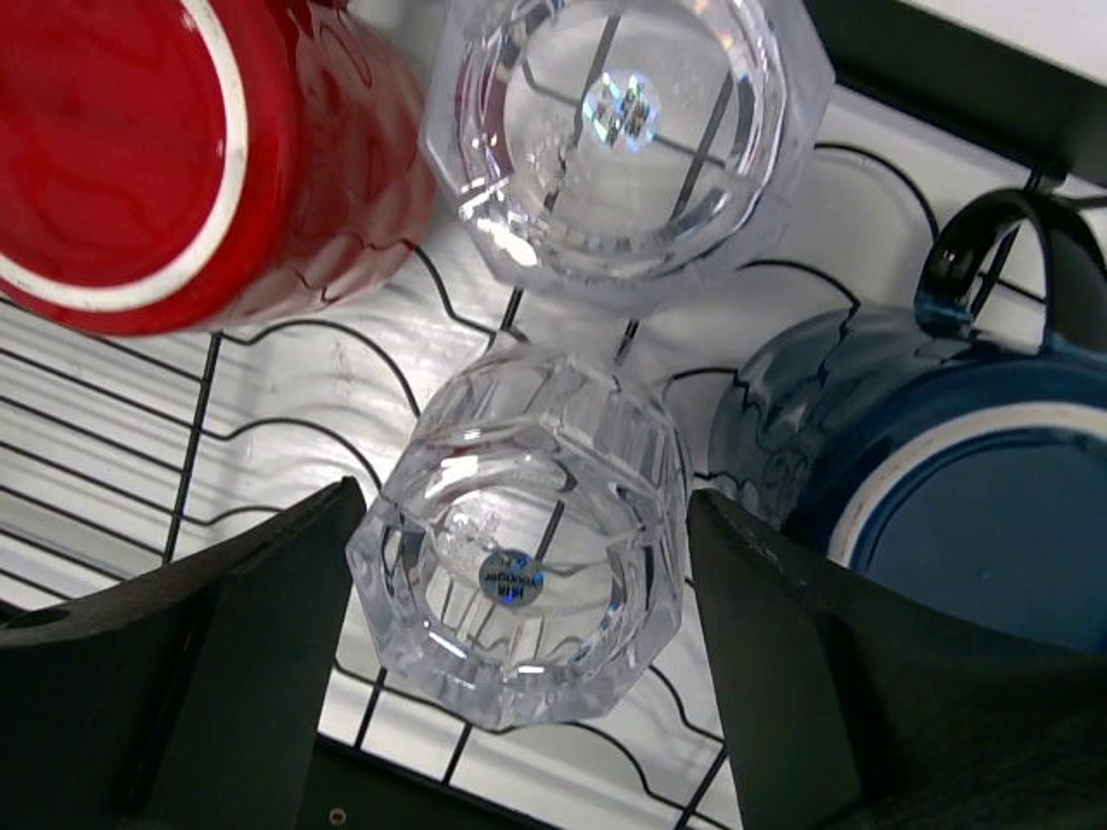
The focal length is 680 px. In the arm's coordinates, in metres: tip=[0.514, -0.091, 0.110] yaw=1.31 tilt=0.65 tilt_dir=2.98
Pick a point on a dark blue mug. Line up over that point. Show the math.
Dark blue mug: at (927, 453)
Where the gripper would land: (524, 499)
Error right in the picture: about 0.075 m
Error up in the picture: about 0.019 m
Picture right, in the arm's axes = (cos(yaw), sin(yaw)) = (cos(1.31), sin(1.31)) = (0.258, 0.966)
Picture up, in the arm's axes = (-sin(yaw), cos(yaw)) = (-0.966, 0.258)
Move = error right * picture right + error up * picture up = 0.075 * (0.258, 0.966) + 0.019 * (-0.966, 0.258) = (0.001, 0.077) m
Target = tip + move = (0.514, -0.091) + (0.001, 0.077) = (0.515, -0.014) m
Length of the move = sqrt(0.001^2 + 0.077^2) = 0.077 m
Lined up before moving (within 0.02 m)? 0.077 >= 0.02, so no
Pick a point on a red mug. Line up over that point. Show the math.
Red mug: at (213, 168)
Where the gripper would land: (524, 499)
Error right in the picture: about -0.054 m
Error up in the picture: about 0.067 m
Picture right, in the arm's axes = (cos(yaw), sin(yaw)) = (cos(1.31), sin(1.31)) = (0.258, 0.966)
Picture up, in the arm's axes = (-sin(yaw), cos(yaw)) = (-0.966, 0.258)
Move = error right * picture right + error up * picture up = -0.054 * (0.258, 0.966) + 0.067 * (-0.966, 0.258) = (-0.079, -0.035) m
Target = tip + move = (0.514, -0.091) + (-0.079, -0.035) = (0.435, -0.126) m
Length of the move = sqrt((-0.079)^2 + (-0.035)^2) = 0.086 m
Lined up before moving (within 0.02 m)? 0.086 >= 0.02, so no
